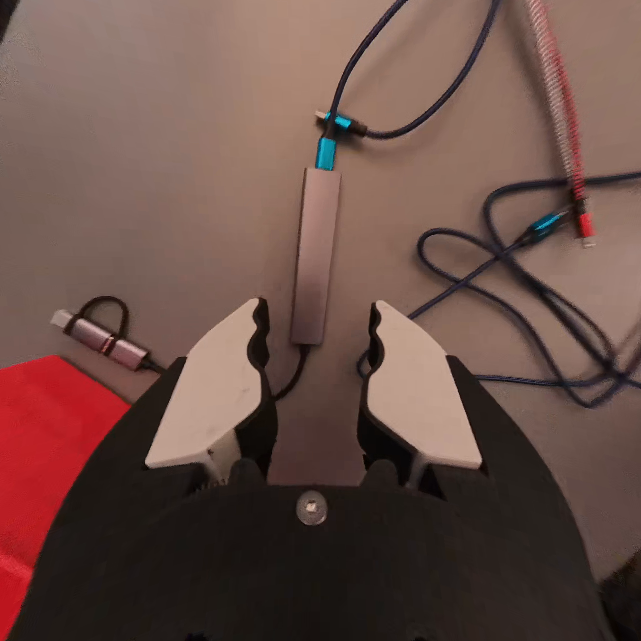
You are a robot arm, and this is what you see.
[request] How far back from the lens is the blue-sleeved plug at (326, 156)?
A) 1.4 inches
B) 5.9 inches
C) 3.6 inches
D) 2.2 inches
[reply] B
[request] How far is the red bin at (41, 433) located from the slim grey hub at (313, 256)?
A) 10.7 inches
B) 6.8 inches
[reply] B
[request] Report the depth value at the slim grey hub at (313, 256).
A) 11.0 inches
B) 4.1 inches
C) 6.7 inches
[reply] C
[request] distance from camera to the surface at (438, 334)?
A) 7.4 inches
B) 1.6 inches
C) 15.7 inches
D) 3.5 inches
[reply] A
[request] Depth to the surface at (184, 230), please.
A) 6.6 inches
B) 13.6 inches
[reply] A
